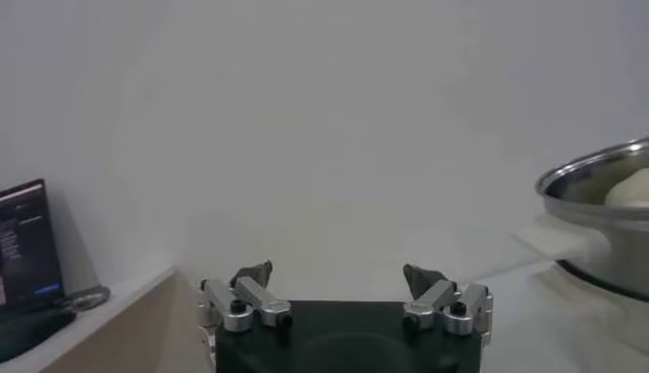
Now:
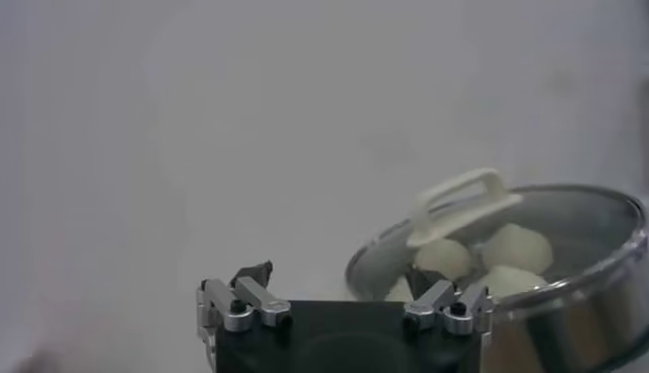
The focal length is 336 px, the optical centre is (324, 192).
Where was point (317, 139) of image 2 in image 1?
[439, 82]
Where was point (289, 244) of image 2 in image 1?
[409, 201]
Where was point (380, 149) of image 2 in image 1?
[514, 89]
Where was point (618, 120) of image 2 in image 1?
out of view
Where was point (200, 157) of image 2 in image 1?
[313, 111]
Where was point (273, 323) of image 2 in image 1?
on the gripper
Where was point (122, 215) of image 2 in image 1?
[238, 175]
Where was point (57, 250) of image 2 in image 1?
[181, 211]
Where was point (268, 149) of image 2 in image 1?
[384, 97]
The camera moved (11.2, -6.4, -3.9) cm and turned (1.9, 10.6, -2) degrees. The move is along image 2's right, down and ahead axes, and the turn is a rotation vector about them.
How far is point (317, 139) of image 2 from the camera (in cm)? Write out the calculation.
Match in image 1: (439, 82)
Lens distortion: small
With the camera's turn undone = (439, 82) rotated by (-1.9, -10.6, 2) degrees = (376, 102)
Disparity in x = 376 - 317 = 59 px
Pixels from centre = 376 - 324 = 52 px
Depth = (focal length * move right - pixels from centre * move ahead) / disparity = (336 * 11.2 - 52 * (-3.9)) / 59 = (3763.2 - (-202.8)) / 59 = 3966 / 59 = 67.2 cm
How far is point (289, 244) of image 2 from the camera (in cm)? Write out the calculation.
Match in image 1: (409, 201)
Lens distortion: small
With the camera's turn undone = (409, 201) rotated by (-1.9, -10.6, 2) degrees = (345, 214)
Disparity in x = 345 - 289 = 56 px
Pixels from centre = 345 - 324 = 21 px
Depth = (focal length * move right - pixels from centre * move ahead) / disparity = (336 * 11.2 - 21 * (-3.9)) / 56 = (3763.2 - (-81.9)) / 56 = 3845.1 / 56 = 68.7 cm
